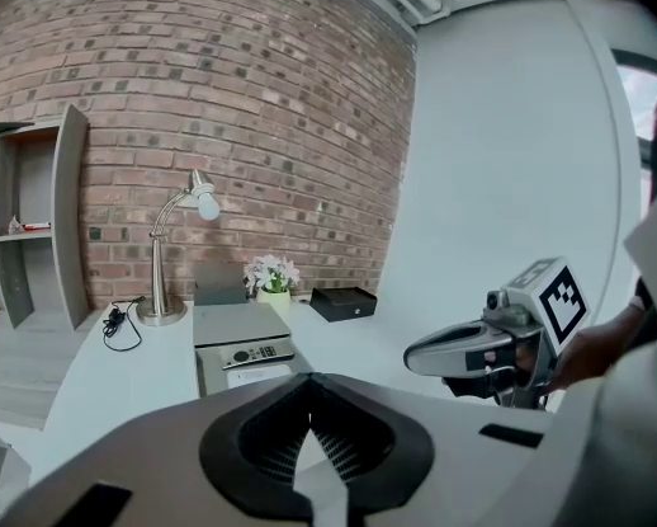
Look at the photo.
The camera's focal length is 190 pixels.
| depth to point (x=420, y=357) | 17 centimeters |
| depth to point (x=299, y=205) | 75 centimeters |
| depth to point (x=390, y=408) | 6 centimeters |
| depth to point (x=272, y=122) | 59 centimeters |
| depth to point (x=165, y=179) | 44 centimeters |
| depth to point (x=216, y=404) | 6 centimeters |
